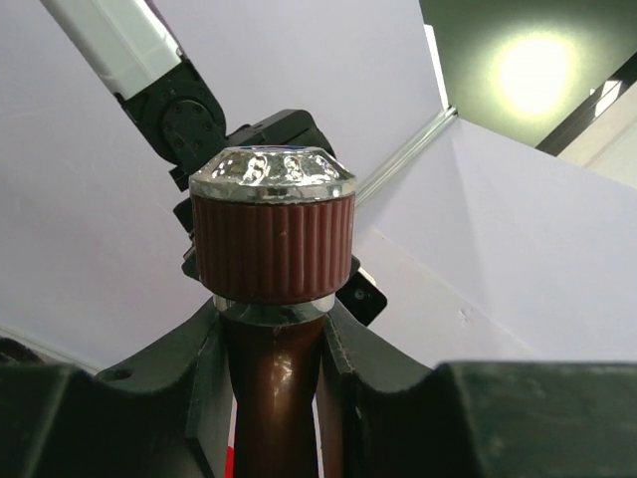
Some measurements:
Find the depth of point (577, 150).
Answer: 966 millimeters
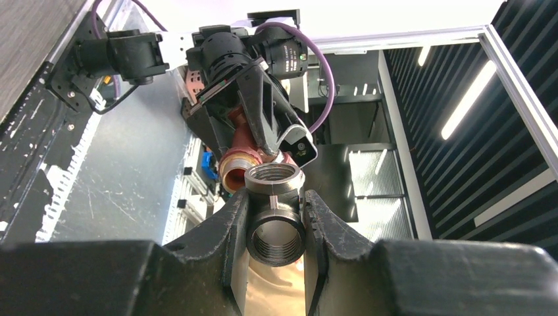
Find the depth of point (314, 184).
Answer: 4251 millimeters
